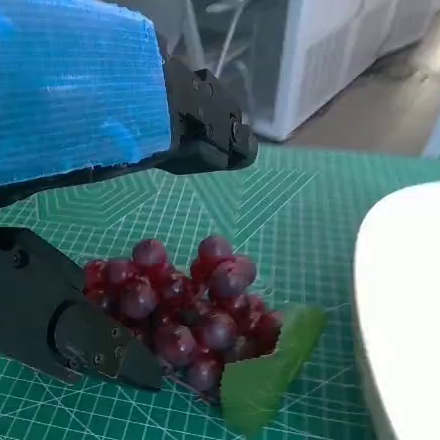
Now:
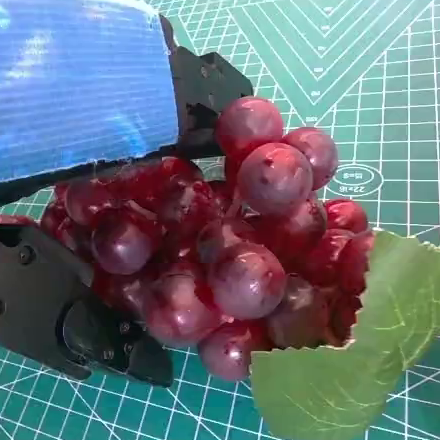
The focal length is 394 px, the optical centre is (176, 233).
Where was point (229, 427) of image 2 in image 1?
[184, 433]
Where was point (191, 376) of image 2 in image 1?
[159, 402]
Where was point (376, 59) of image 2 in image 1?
[270, 216]
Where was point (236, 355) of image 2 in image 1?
[207, 373]
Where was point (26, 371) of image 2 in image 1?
[28, 402]
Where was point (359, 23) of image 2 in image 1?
[261, 192]
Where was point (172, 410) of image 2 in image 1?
[146, 425]
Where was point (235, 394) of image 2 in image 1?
[188, 413]
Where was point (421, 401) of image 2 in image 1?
[293, 413]
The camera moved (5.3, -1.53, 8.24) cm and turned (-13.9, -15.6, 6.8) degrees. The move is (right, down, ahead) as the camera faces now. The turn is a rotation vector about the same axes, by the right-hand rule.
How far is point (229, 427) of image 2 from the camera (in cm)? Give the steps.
Match in image 1: (184, 433)
Lens distortion: small
With the camera's turn undone = (184, 433) rotated by (13.9, 15.6, -6.8) degrees = (307, 322)
Parallax in y = 322 − 427 = -105 px
Pixels from centre = 322 − 233 = 89 px
Depth = (focal length × move down − pixels from centre × move ahead) ÷ parallax = (394 × (-1.53) − 89 × 8.24) ÷ (-105) = (-602.82 − 733.36) ÷ (-105) = -1336.18 ÷ (-105) = 12.7 cm
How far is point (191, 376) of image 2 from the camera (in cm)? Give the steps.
Match in image 1: (159, 402)
Lens distortion: small
With the camera's turn undone = (159, 402) rotated by (13.9, 15.6, -6.8) degrees = (280, 295)
Parallax in x = 280 − 191 = 89 px
Pixels from centre = 280 − 176 = 104 px
Depth = (focal length × move right − pixels from centre × move ahead) ÷ parallax = (394 × 5.3 − 104 × 8.24) ÷ 89 = (2088.2 − 856.96) ÷ 89 = 1231.24 ÷ 89 = 13.8 cm
